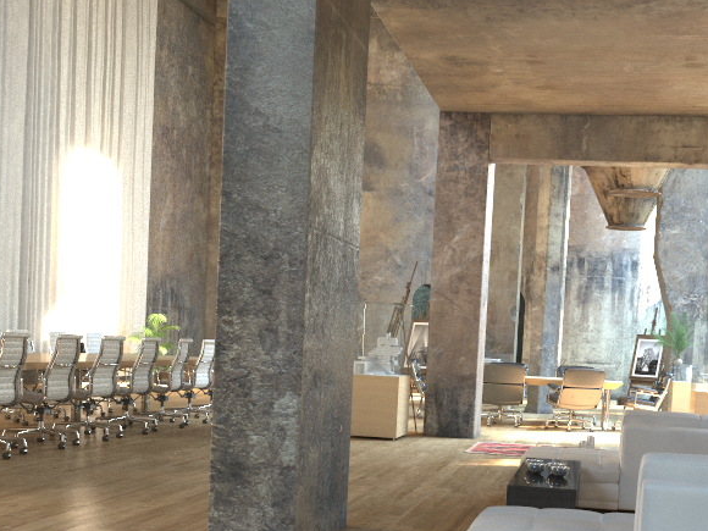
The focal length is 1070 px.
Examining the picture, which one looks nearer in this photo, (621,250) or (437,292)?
(437,292)

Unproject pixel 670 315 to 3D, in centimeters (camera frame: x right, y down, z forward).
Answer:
(551, 85, 1841)

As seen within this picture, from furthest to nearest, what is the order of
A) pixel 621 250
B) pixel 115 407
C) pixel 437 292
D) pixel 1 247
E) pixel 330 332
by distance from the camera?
pixel 621 250 > pixel 1 247 > pixel 115 407 > pixel 437 292 > pixel 330 332

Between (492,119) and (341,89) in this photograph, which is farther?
(492,119)

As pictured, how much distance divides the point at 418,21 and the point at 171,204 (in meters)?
16.9

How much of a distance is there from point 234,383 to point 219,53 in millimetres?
24031

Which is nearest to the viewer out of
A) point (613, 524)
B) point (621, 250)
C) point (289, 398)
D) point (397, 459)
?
point (613, 524)

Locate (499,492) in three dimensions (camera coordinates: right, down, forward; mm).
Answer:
(1105, 1718, 7969)

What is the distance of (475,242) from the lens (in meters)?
12.8

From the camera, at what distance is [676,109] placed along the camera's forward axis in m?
12.0

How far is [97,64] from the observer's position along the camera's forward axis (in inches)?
855

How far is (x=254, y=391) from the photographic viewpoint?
17.2 ft

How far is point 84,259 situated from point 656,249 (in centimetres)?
1073

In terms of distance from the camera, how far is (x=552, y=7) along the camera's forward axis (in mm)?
8907

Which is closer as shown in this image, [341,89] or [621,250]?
[341,89]

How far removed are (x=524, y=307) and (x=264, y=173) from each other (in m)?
21.8

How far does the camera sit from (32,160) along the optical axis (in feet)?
63.6

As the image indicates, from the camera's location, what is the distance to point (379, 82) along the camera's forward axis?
2717 centimetres

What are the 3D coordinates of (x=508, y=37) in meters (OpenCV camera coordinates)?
(1.38, -2.00, 9.80)

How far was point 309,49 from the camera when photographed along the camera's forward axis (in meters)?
5.32

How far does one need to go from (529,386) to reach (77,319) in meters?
8.69

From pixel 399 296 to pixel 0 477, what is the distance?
19529mm

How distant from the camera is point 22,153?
19.1 meters
